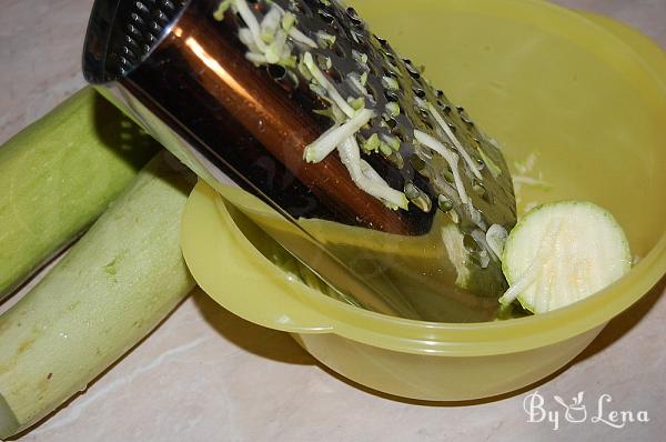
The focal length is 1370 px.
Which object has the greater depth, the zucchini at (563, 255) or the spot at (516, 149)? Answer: spot at (516, 149)
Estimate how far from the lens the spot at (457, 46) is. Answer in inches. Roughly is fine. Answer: 27
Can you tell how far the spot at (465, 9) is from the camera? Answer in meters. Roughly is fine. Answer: 0.68
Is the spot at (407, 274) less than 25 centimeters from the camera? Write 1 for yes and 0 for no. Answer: 0
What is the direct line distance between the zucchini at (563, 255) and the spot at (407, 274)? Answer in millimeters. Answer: 73
